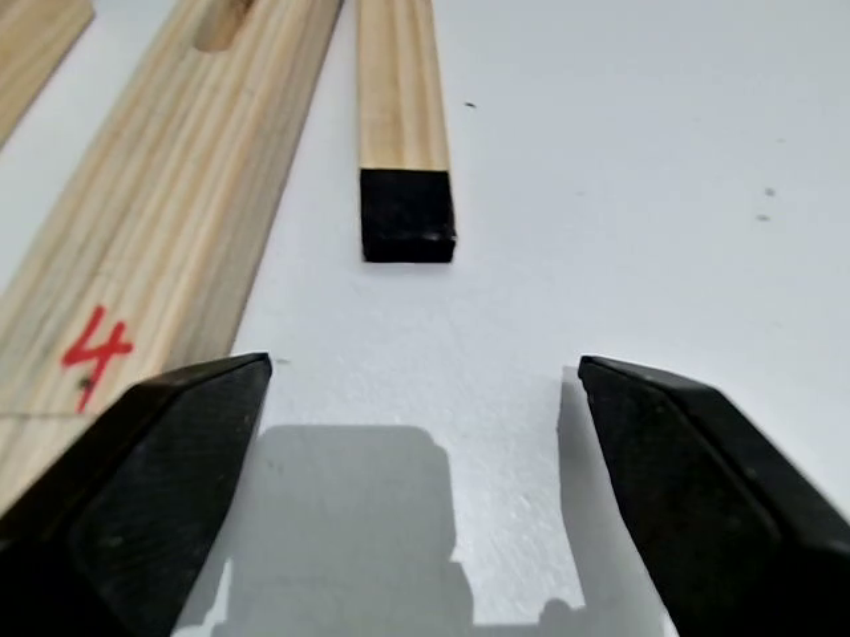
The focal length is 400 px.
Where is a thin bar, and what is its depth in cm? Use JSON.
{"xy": [397, 108], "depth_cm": 13.3}
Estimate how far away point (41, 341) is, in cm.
9.0
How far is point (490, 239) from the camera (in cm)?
12.3
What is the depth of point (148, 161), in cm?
11.1
